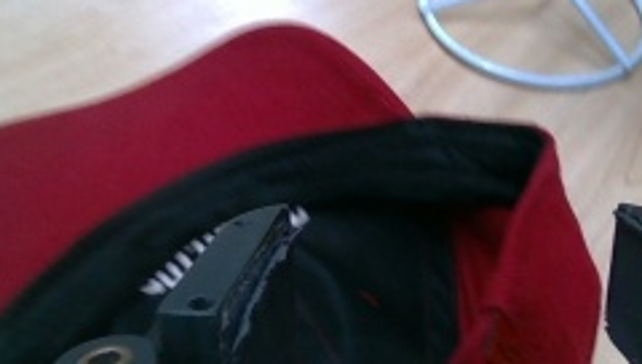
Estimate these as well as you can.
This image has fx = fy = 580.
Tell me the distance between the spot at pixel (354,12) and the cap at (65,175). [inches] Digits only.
7
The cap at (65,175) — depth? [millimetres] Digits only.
267
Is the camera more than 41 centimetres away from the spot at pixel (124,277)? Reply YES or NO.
NO
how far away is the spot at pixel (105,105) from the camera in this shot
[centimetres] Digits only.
29
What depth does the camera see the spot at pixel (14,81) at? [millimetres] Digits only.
315
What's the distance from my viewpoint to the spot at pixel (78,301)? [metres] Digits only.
0.22
